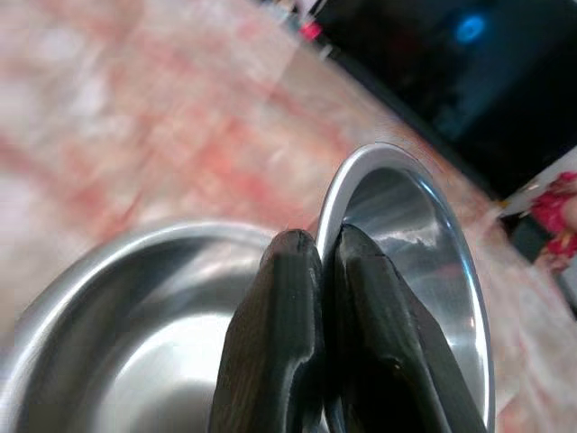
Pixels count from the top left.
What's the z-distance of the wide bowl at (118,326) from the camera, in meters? Around 0.140 meters.
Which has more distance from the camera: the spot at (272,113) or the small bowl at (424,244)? My answer is the spot at (272,113).
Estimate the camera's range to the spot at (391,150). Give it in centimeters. Looks like 13.3 centimeters.
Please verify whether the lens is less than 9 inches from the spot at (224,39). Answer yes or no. No.
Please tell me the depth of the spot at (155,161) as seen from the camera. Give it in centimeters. About 25.7 centimeters.
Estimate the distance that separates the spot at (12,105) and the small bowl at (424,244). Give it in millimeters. Roughly 249 millimeters.
